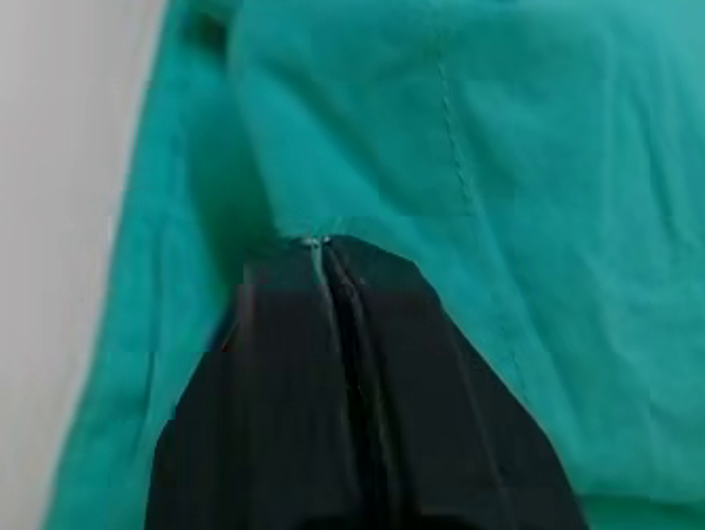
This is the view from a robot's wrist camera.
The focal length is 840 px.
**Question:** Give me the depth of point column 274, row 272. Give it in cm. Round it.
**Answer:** 8 centimeters.

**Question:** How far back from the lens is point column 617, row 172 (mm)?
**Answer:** 127 millimeters.

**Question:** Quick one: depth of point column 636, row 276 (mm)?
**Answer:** 126 millimeters.

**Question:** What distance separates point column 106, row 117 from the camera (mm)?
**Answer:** 152 millimeters.

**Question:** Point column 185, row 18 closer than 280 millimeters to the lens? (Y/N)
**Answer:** Y.

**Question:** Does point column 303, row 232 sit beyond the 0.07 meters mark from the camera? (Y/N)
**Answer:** Y.

